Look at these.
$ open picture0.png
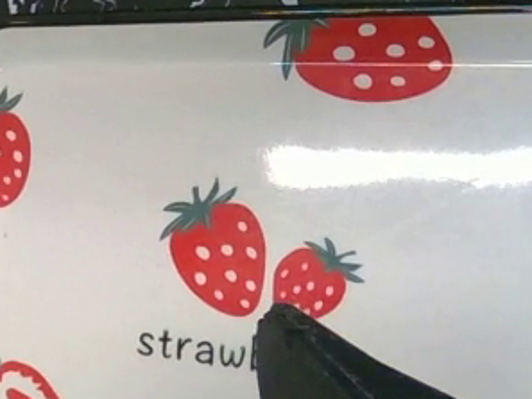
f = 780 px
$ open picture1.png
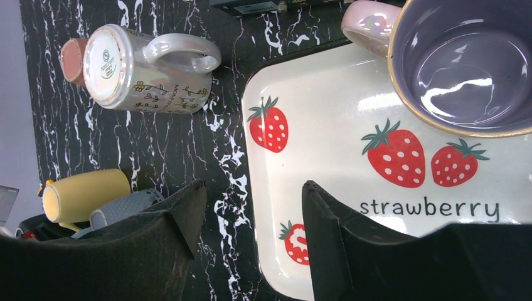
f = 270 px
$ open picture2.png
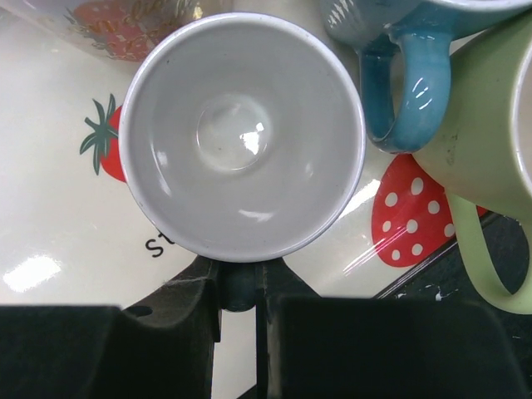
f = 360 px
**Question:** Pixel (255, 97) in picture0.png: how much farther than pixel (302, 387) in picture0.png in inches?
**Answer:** 10.2 inches.

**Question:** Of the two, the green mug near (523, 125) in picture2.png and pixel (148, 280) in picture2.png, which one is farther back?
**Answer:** Pixel (148, 280) in picture2.png.

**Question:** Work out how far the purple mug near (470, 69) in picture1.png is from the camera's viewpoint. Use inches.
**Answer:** 8.2 inches.

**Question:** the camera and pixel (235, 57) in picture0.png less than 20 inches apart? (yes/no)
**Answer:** Yes.

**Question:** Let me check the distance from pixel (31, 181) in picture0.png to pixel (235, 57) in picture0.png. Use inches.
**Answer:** 4.9 inches.

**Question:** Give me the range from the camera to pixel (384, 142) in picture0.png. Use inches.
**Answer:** 14.3 inches.

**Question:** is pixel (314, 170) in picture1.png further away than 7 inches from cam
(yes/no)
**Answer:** Yes.

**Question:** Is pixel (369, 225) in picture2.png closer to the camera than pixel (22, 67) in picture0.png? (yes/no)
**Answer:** Yes.

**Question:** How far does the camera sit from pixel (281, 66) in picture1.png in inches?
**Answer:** 11.4 inches.

